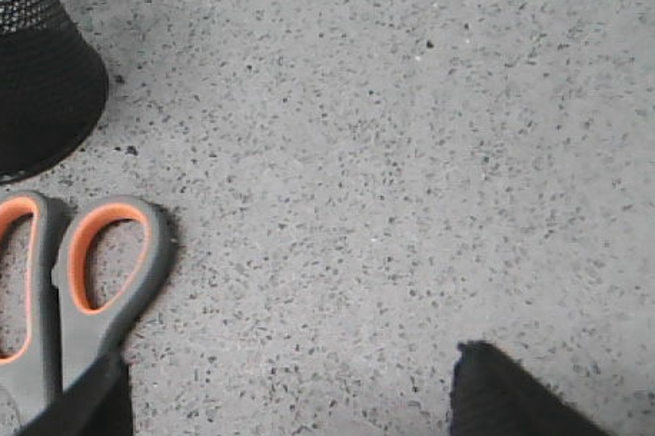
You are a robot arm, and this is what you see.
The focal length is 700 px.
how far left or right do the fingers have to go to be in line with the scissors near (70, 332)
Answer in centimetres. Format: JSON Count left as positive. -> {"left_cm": 7.6}
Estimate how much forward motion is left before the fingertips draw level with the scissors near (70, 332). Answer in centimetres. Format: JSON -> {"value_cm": 11.3}
